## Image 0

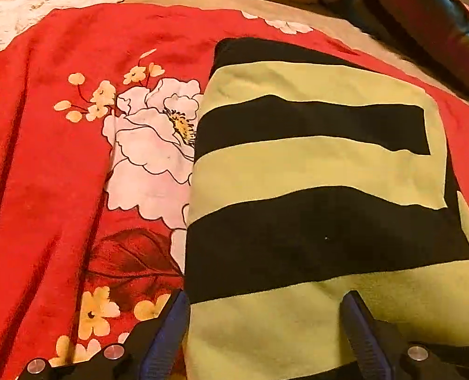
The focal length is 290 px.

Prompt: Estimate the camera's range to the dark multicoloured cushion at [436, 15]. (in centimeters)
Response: 44.5 cm.

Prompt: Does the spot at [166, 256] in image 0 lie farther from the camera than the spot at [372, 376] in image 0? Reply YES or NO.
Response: YES.

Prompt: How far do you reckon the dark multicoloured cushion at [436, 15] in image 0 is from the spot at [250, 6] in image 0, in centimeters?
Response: 42.6 cm.

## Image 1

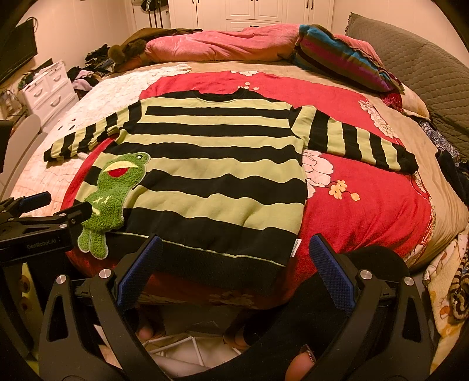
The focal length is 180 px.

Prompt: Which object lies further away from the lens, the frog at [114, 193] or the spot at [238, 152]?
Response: The spot at [238, 152].

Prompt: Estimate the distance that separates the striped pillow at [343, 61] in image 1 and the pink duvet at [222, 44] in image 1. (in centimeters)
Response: 59.5 cm.

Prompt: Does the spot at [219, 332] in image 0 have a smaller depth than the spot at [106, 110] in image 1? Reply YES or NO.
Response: YES.

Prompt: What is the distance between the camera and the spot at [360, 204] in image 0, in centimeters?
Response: 12.0 cm.

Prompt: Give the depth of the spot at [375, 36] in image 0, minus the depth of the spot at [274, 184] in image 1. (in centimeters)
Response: 33.5 cm.

